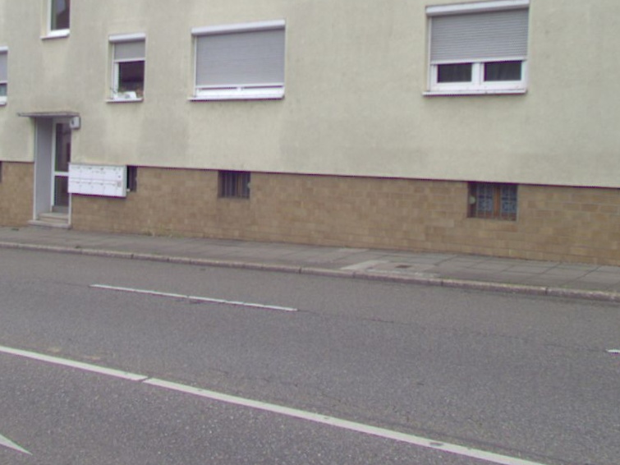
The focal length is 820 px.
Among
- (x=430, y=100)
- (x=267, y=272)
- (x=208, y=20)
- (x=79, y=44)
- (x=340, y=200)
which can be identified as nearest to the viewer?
(x=267, y=272)

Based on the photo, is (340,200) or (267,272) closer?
(267,272)

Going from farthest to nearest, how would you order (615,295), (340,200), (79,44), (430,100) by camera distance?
(79,44) > (340,200) > (430,100) > (615,295)

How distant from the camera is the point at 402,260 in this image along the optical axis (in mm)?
12943

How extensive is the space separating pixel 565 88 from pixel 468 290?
3.61 m

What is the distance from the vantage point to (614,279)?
1088 cm

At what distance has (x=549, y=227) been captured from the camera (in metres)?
12.6

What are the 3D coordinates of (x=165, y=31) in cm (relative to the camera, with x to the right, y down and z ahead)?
(-291, -393, 1610)

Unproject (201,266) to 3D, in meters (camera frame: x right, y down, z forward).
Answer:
(-1.74, 0.53, 13.13)

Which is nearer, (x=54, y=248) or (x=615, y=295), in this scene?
(x=615, y=295)

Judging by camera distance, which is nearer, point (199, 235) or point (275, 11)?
point (275, 11)

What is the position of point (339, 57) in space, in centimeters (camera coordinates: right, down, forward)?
(50, -293, 1409)

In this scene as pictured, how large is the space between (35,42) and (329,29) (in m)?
7.94

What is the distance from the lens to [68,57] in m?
17.6

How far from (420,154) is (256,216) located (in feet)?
11.2

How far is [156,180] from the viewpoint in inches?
650

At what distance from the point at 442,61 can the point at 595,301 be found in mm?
4912

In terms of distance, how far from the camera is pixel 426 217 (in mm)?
13533

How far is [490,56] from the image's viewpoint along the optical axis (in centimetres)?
1296

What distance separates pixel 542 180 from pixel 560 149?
50 cm

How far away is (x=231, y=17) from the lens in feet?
50.0

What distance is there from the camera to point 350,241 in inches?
563

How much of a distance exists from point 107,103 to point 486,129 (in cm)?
817
